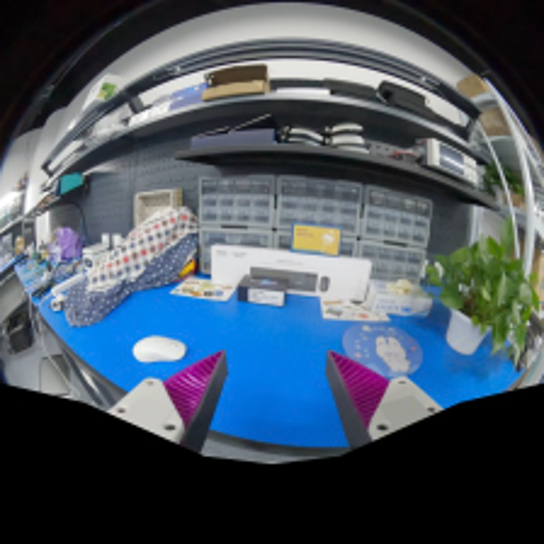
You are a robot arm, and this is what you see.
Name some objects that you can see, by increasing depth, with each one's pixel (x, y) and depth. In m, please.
- white computer mouse: [156, 348], 0.356 m
- round mouse pad: [387, 350], 0.412 m
- small black box: [251, 290], 0.614 m
- clear plastic box: [389, 214], 0.621 m
- yellow card: [312, 239], 0.630 m
- clear plastic box: [299, 200], 0.662 m
- clear plastic box: [387, 261], 0.674 m
- polka dot cloth: [161, 231], 0.680 m
- clear plastic box: [348, 246], 0.680 m
- clear plastic box: [222, 200], 0.707 m
- clear plastic box: [207, 236], 0.754 m
- beige basket: [144, 205], 0.898 m

